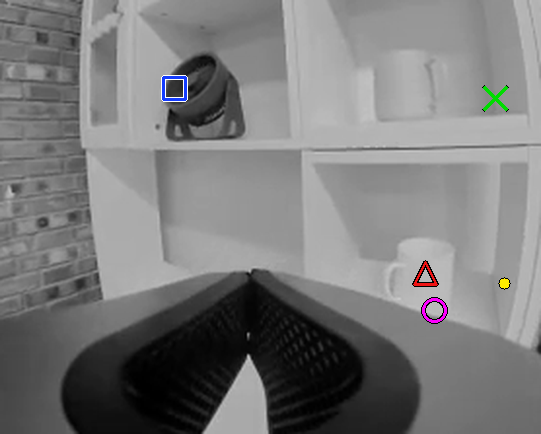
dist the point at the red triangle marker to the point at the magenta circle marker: 2.4 in.
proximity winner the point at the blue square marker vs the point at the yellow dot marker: The point at the yellow dot marker.
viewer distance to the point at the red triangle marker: 15.8 in.
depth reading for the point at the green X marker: 16.7 in.
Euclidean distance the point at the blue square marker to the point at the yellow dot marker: 26.7 in.
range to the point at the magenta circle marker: 16.2 in.
